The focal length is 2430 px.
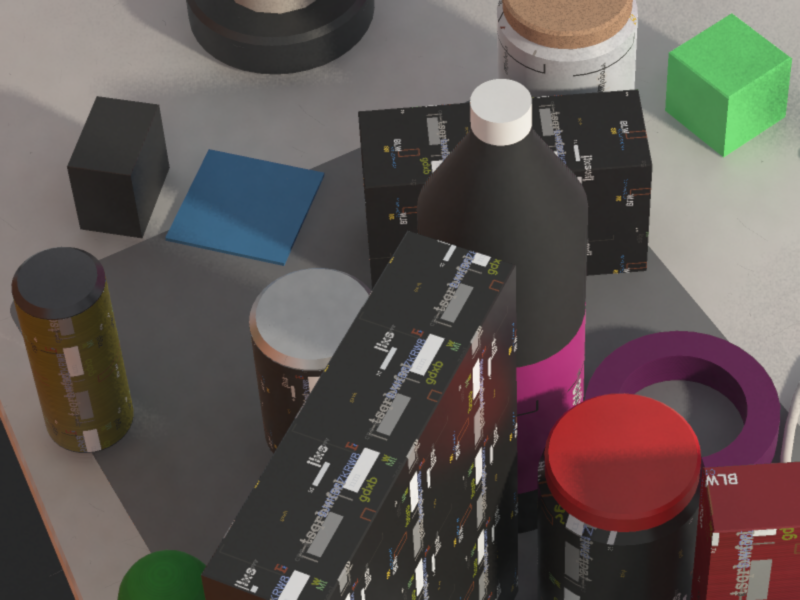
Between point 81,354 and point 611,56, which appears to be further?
point 611,56

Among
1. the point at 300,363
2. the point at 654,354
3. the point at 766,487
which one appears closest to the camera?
the point at 766,487

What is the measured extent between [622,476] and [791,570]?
3.92 inches

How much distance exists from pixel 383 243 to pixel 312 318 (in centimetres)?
13.1

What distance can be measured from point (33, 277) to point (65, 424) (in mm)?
106

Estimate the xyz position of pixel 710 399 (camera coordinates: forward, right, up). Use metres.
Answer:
(1.454, 0.186, -0.060)

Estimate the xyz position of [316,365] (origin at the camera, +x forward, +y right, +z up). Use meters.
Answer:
(1.346, -0.046, -0.036)

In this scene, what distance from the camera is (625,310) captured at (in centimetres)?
150.0

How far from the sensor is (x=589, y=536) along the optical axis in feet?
4.083

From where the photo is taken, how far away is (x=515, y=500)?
1.299m

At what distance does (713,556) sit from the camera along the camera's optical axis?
1191 millimetres

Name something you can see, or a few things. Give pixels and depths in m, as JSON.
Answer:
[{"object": "cube", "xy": [727, 84], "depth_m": 1.544}, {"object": "block", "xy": [118, 167], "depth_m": 1.514}]

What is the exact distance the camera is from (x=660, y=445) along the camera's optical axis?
125.6cm

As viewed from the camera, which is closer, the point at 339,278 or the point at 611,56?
the point at 339,278

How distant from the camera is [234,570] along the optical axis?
41.29 inches

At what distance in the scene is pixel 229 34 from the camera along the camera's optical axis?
5.331 ft

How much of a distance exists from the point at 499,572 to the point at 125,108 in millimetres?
422

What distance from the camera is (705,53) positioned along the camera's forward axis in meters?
1.562
